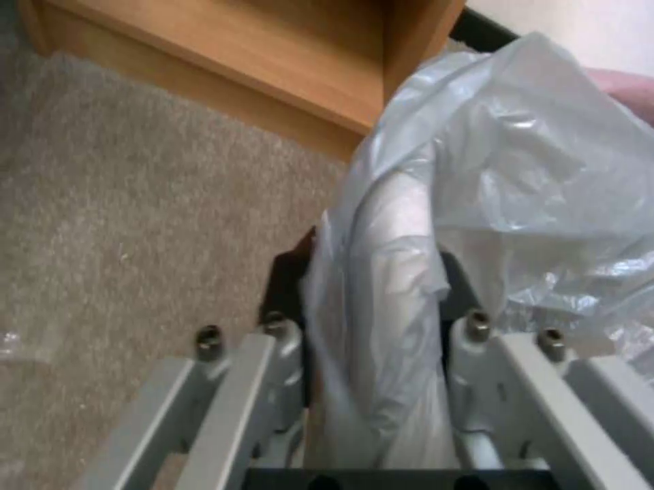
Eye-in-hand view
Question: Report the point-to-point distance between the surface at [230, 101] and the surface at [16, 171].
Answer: 205 mm

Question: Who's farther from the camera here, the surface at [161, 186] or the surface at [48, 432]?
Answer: the surface at [161, 186]

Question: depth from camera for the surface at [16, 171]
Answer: 305 mm

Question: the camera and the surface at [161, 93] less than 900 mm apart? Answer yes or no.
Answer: yes

